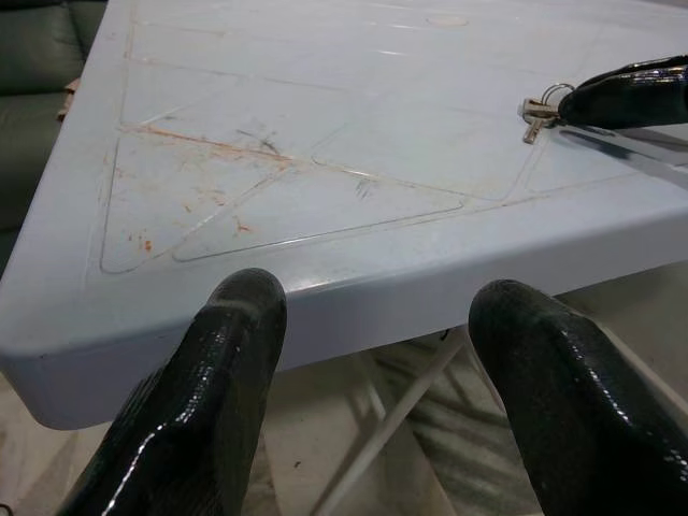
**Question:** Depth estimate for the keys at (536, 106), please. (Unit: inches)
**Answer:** 11.7 inches

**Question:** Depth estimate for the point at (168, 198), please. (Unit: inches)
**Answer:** 8.4 inches

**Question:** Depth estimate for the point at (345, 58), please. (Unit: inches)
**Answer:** 15.5 inches

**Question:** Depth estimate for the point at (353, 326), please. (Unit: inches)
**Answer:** 7.2 inches

